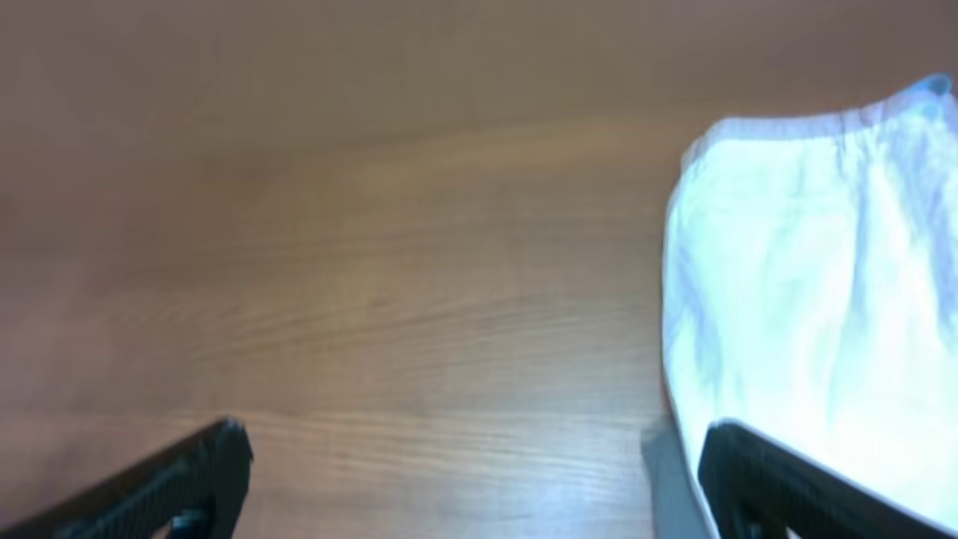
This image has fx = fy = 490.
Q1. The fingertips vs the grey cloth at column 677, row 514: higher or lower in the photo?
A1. higher

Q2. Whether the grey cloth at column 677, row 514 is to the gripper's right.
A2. yes

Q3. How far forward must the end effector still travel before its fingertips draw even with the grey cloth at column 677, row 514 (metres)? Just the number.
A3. 0.177

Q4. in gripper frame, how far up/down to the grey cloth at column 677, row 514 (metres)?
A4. down by 0.241

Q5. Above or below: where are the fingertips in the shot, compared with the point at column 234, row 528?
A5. above

